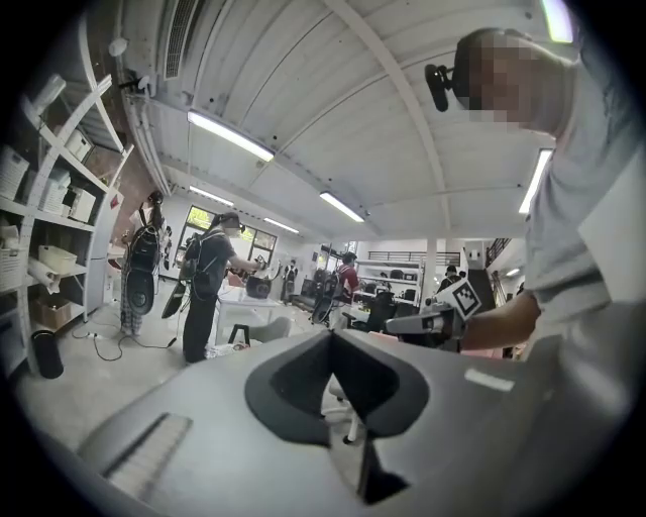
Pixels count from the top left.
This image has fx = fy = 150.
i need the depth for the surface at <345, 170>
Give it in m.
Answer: 2.265 meters
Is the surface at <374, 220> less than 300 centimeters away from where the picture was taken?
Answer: no
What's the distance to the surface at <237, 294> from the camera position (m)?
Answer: 1.461 meters
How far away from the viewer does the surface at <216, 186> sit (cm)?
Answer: 293.9 centimeters
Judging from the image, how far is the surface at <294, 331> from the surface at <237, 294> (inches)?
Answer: 69.1 inches
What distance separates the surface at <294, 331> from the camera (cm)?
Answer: 280.5 centimeters
